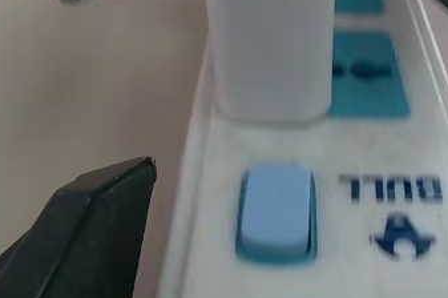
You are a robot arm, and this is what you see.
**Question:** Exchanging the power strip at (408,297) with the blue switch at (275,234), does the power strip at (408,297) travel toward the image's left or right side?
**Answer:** left

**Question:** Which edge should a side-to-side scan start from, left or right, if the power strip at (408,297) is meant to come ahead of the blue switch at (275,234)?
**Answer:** right

